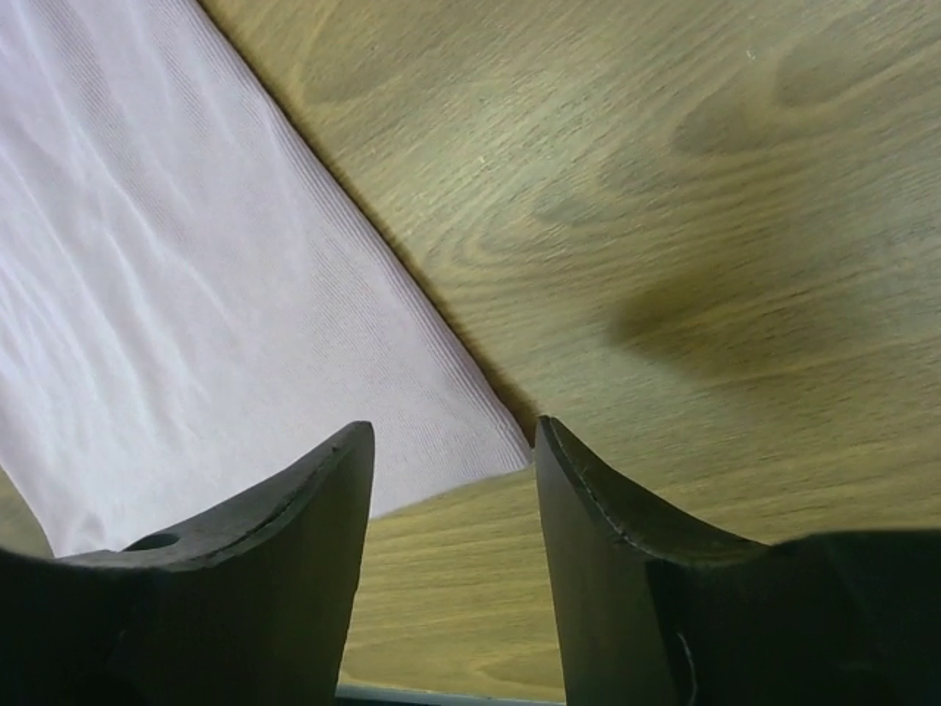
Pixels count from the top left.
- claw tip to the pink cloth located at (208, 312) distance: 16.1 centimetres
